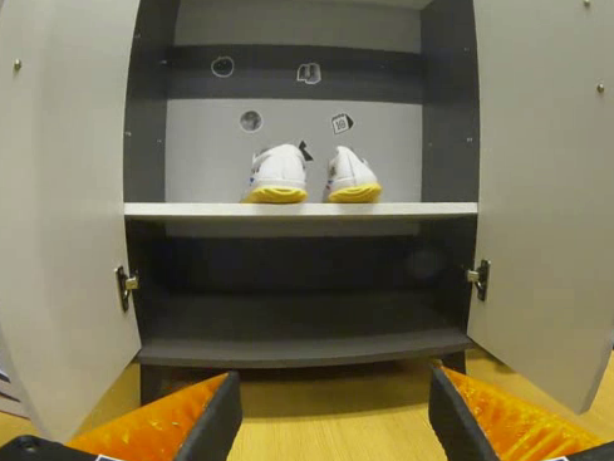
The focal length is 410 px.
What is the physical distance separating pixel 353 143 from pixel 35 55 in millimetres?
666

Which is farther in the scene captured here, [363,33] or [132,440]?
[363,33]

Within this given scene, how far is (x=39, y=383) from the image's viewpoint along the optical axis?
0.29m

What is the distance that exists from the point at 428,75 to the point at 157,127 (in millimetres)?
556

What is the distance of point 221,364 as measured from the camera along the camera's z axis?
53.5cm

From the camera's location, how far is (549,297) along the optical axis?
0.40m

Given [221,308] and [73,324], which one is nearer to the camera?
[73,324]

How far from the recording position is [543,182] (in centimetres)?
40.5

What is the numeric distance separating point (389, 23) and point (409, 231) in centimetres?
53.7

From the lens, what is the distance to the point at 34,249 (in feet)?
1.03

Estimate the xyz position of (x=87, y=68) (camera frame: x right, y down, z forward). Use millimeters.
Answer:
(-270, -211, 393)

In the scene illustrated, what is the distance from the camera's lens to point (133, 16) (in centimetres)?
50.1

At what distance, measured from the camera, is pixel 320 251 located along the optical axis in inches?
32.02

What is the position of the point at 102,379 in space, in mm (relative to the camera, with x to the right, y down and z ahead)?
(-255, 211, 418)

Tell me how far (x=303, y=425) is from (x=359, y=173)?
1.464 ft

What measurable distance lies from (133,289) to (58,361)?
23.8 cm

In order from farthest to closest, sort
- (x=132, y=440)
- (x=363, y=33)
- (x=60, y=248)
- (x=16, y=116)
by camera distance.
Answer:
1. (x=363, y=33)
2. (x=60, y=248)
3. (x=16, y=116)
4. (x=132, y=440)

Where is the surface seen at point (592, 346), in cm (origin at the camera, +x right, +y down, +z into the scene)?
(28.7, 14.3, 32.1)

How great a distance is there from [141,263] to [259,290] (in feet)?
0.90

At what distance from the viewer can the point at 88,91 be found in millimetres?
406

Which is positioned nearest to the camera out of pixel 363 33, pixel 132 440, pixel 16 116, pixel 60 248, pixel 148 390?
pixel 132 440

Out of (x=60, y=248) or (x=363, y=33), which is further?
(x=363, y=33)

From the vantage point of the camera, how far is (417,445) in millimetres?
492
